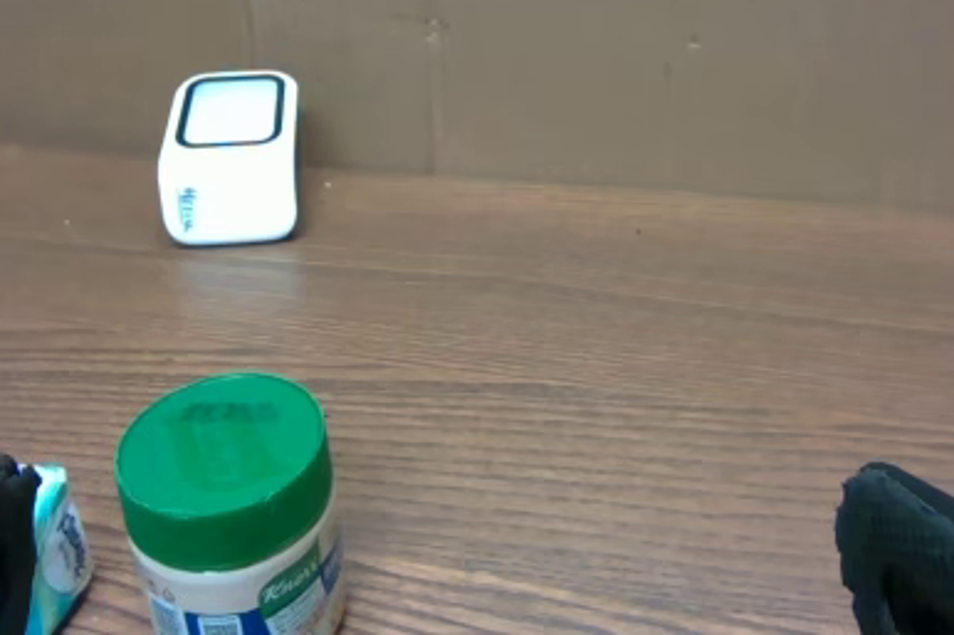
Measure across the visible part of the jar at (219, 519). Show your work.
True span ≈ 6.0 cm
Endpoints: (129, 529), (333, 507)
Span in pixels = √((333 − 129)² + (529 − 507)²) = 205 px
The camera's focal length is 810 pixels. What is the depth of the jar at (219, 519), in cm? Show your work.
Depth = focal length × true span ÷ span in pixels = 810 × 6.0 ÷ 205 = 23.7 cm
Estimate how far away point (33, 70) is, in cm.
71.7
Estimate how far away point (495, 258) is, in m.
0.530
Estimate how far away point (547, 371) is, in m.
0.418
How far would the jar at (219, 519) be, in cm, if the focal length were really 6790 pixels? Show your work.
Depth = focal length × true span ÷ span in pixels = 6790 × 6.0 ÷ 205 = 198.7 cm
